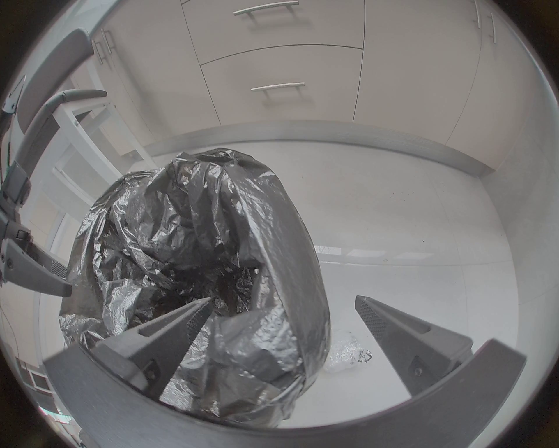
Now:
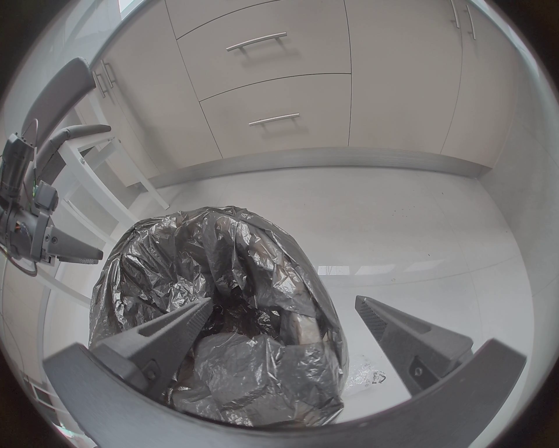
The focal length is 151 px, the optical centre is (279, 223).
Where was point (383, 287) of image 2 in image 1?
[374, 266]
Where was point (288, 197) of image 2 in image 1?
[286, 168]
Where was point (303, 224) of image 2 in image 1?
[300, 196]
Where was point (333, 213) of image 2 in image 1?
[331, 188]
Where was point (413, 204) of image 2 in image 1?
[412, 189]
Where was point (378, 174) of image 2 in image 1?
[380, 156]
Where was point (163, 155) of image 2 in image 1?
[160, 121]
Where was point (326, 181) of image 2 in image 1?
[326, 156]
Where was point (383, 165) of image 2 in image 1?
[386, 148]
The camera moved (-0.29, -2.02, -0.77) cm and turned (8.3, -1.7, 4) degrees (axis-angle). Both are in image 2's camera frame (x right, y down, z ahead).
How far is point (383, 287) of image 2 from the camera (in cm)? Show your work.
In image 1: (374, 266)
Lens distortion: too large to triangulate
Depth: about 27.5 cm
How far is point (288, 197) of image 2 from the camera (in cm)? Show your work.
In image 1: (286, 168)
Lens distortion: small
With the camera's turn undone = (286, 168) rotated by (-8.3, 1.7, -4) degrees = (287, 191)
Disparity in y = 191 - 197 = -6 px, too small to triangulate
Depth: about 49.8 cm
